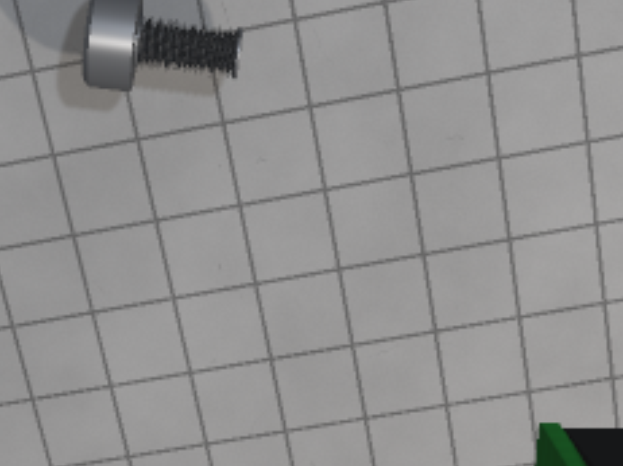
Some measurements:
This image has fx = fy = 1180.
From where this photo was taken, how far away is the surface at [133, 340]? 38.9 centimetres
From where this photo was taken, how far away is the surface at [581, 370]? 40.1 centimetres
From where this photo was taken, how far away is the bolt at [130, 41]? 32.7 centimetres
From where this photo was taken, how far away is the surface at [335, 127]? 37.0 centimetres
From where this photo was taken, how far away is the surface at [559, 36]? 36.4 centimetres
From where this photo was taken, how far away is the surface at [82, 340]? 38.8 centimetres
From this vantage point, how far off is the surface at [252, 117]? 36.7 centimetres
